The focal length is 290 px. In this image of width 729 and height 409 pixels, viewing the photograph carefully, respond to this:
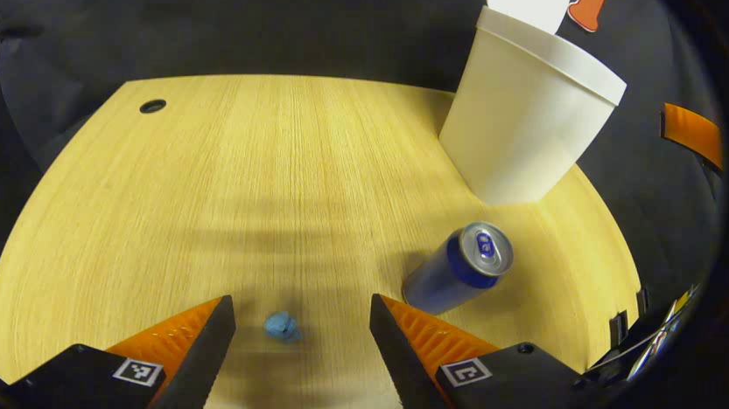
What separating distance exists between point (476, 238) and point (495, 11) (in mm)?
328

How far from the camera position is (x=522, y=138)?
309mm

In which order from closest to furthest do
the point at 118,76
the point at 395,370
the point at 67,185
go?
the point at 395,370 < the point at 67,185 < the point at 118,76

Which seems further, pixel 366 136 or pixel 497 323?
pixel 366 136

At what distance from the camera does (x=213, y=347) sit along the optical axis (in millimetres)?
101

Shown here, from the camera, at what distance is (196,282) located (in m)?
0.217

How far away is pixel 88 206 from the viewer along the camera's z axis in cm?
21.4

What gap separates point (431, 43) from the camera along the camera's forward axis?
485 millimetres

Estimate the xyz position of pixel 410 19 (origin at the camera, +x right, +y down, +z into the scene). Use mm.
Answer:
(114, -401, 434)

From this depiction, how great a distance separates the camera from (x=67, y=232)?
18.3 cm

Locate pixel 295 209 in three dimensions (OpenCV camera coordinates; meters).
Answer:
(-0.076, 0.007, 0.304)

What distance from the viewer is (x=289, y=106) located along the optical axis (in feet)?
1.421

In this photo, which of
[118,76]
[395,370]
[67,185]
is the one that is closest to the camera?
[395,370]

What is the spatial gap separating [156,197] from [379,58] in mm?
506

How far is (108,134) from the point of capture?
11.51 inches

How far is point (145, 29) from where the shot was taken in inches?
12.41

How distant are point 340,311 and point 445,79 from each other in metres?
0.587

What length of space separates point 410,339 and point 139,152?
404 mm

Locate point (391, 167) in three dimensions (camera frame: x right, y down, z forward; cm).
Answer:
(3.9, -5.8, 39.1)

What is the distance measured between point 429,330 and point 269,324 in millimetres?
142

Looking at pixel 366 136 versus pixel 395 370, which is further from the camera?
pixel 366 136

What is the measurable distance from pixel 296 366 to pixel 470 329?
0.178 metres

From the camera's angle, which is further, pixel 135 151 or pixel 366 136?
pixel 366 136
